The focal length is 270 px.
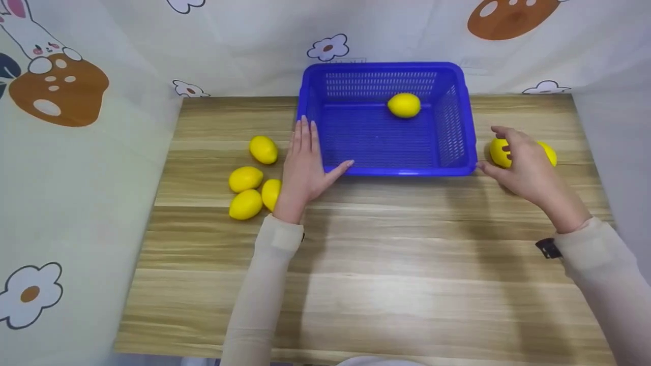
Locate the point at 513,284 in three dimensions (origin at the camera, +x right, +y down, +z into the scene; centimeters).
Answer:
(35.6, 19.9, 51.2)

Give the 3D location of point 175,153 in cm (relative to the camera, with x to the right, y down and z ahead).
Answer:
(-38.8, -7.1, 66.5)

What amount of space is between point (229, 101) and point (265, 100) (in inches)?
3.88

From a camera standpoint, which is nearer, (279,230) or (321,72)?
(279,230)

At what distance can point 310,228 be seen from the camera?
1.901ft

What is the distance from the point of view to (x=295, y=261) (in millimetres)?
558

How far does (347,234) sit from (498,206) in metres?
0.326

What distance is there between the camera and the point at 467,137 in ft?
1.689

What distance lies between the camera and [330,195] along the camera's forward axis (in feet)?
1.983

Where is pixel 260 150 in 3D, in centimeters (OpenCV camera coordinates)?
(-15.8, -6.9, 60.7)

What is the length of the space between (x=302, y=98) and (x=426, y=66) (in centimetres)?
27.9

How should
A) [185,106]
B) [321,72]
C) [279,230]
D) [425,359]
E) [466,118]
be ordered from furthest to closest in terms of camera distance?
1. [185,106]
2. [321,72]
3. [466,118]
4. [425,359]
5. [279,230]

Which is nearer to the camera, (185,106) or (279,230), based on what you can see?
(279,230)

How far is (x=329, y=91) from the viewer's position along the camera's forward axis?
0.651 metres

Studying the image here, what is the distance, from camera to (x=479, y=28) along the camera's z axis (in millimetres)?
483

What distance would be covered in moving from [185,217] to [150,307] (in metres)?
0.188

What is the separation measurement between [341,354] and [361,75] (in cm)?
58.1

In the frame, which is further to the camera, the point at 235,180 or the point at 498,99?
the point at 498,99

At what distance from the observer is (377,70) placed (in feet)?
1.976

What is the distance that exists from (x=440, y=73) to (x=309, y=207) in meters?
0.420

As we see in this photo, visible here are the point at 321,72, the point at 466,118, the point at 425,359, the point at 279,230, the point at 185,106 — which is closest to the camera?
the point at 279,230

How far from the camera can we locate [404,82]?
2.050 ft

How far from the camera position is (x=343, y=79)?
2.064 ft
